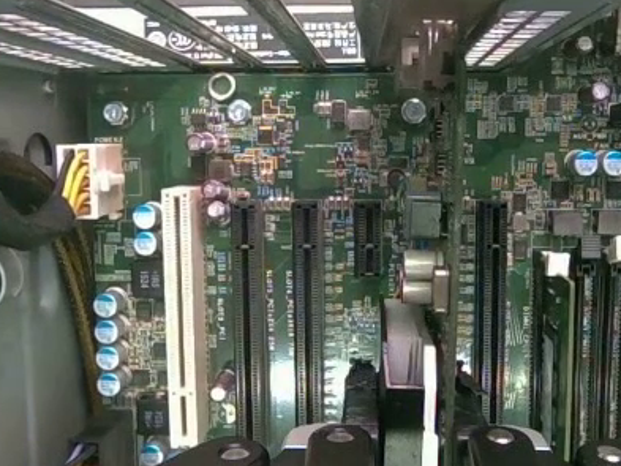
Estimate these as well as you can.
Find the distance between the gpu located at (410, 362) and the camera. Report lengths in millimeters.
135 mm
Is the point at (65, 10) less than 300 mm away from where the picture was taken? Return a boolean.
True
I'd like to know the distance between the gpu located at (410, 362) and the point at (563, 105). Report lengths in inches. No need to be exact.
4 in
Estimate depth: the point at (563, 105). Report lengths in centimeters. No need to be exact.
20 cm
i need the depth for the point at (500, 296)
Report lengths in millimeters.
205 mm
